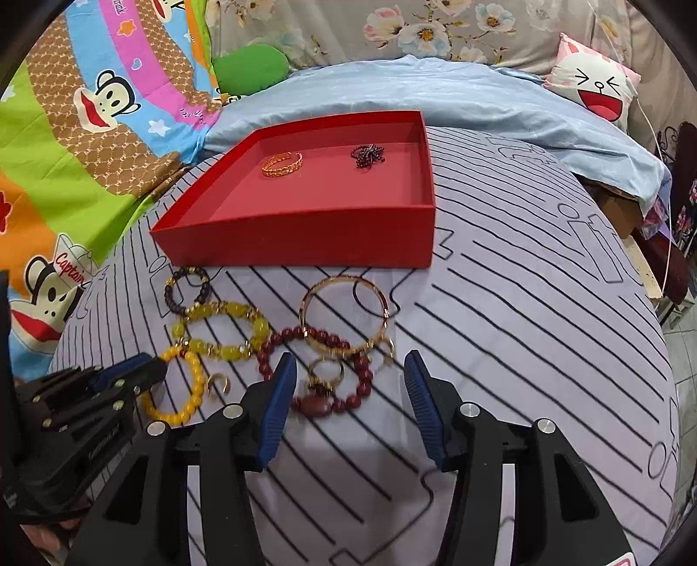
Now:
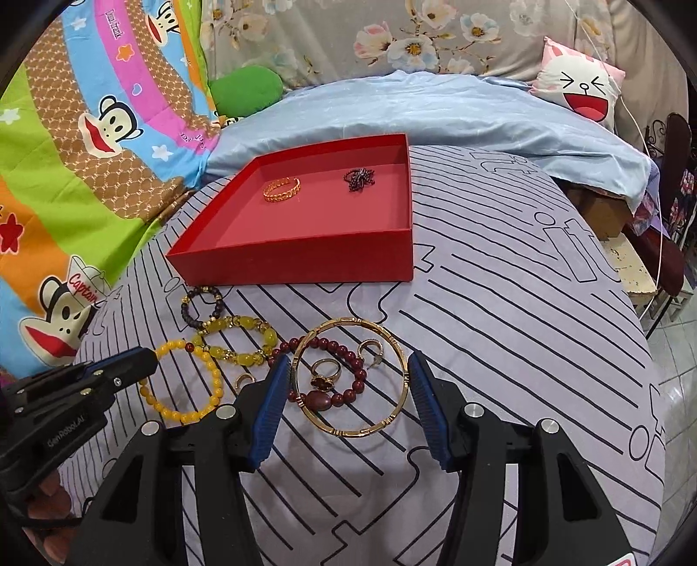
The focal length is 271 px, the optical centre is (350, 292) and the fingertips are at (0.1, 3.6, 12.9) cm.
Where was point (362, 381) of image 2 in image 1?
[368, 384]
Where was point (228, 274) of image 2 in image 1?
[218, 252]
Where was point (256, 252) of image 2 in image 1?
[252, 228]
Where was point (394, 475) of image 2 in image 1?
[404, 500]
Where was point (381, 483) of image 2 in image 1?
[388, 509]
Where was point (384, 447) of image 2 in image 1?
[393, 467]
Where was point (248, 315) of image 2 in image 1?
[237, 301]
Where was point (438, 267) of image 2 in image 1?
[458, 254]
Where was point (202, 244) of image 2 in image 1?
[192, 219]
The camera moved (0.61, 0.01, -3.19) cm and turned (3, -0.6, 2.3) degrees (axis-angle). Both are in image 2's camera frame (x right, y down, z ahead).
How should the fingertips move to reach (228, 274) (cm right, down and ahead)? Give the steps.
Match in image 1: (218, 252)
Lens distortion: small
Without the rotation = (218, 252) rotated by (-3, 0.6, -2.3) degrees = (221, 272)
Parallax in x = 221 − 228 = -7 px, too small to triangulate
Depth by eye ≈ 23.7 cm
Right of the camera ≈ -11.6 cm
Down from the camera ≈ -1.7 cm
From the fingertips = (right, down, depth) − fingertips = (-11.6, -1.7, 23.7) − (0.1, 3.6, 12.9) = (-11.7, -5.3, 10.8) cm
If I closed now, would that point be between the fingertips? no
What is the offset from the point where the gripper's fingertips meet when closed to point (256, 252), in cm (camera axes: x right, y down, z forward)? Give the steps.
Match in image 1: (252, 228)
Lens distortion: small
Without the rotation = (252, 228) rotated by (-3, 0.6, -2.3) degrees = (254, 247)
Parallax in y = 247 − 252 = -5 px, too small to triangulate
Depth by eye ≈ 20.8 cm
Right of the camera ≈ -7.6 cm
Down from the camera ≈ -3.3 cm
From the fingertips = (right, down, depth) − fingertips = (-7.6, -3.3, 20.8) − (0.1, 3.6, 12.9) = (-7.7, -6.9, 7.9) cm
If I closed now, would that point be between the fingertips? no
